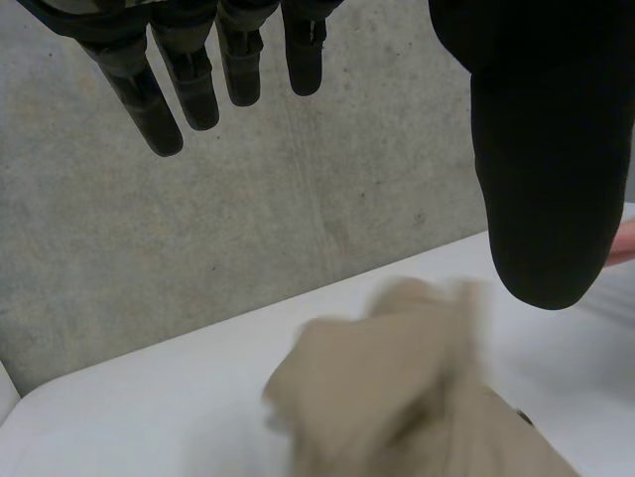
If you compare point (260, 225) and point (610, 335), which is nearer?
point (610, 335)

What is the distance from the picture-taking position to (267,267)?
2.408 feet

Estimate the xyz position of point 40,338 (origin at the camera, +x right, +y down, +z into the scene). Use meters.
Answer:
(-0.462, 0.160, 0.641)

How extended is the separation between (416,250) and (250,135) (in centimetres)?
41.1

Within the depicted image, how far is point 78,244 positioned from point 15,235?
8.8 centimetres

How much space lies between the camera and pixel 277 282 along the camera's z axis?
2.449ft

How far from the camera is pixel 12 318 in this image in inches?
24.51

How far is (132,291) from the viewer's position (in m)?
0.669

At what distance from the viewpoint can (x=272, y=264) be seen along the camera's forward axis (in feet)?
2.413

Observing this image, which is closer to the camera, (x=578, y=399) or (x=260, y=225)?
(x=578, y=399)

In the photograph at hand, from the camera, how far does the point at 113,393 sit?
1.936ft

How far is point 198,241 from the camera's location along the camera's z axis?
27.00 inches

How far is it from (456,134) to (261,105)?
402 mm

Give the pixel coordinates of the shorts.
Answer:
(417, 397)

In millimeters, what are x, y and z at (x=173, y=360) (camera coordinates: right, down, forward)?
(-241, 196, 642)

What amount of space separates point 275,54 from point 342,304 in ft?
1.480

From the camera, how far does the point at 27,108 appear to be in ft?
1.868
